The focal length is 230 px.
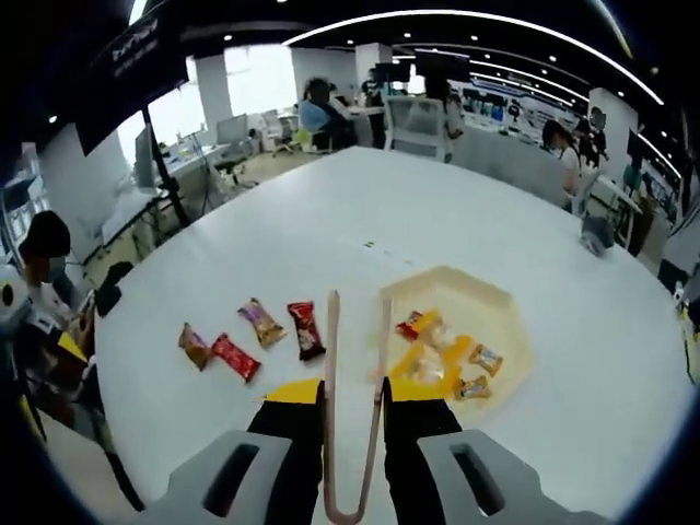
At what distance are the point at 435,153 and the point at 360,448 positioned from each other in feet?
5.932

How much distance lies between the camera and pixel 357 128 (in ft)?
6.622

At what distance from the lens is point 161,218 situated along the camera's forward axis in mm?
2260

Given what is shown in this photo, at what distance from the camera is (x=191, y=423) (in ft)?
0.611

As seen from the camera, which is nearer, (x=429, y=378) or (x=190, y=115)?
(x=429, y=378)

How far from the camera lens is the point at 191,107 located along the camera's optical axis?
2.652m

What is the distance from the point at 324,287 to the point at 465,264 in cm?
24.0

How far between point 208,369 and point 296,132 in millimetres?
4268

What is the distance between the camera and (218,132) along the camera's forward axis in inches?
86.36

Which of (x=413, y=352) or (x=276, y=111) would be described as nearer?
(x=413, y=352)

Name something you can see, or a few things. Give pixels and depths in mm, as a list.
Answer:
- white counter (328, 208): 526 mm
- container (505, 319): 269 mm

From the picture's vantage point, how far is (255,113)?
363.8 cm

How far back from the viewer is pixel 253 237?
0.459 m

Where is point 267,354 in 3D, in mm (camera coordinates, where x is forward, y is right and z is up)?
(266, -110, -106)

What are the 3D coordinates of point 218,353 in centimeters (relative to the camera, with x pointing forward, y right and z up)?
(25.4, -17.9, -11.0)

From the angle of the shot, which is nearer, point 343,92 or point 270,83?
point 270,83

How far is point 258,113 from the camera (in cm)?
367.4

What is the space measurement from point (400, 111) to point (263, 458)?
6.208ft
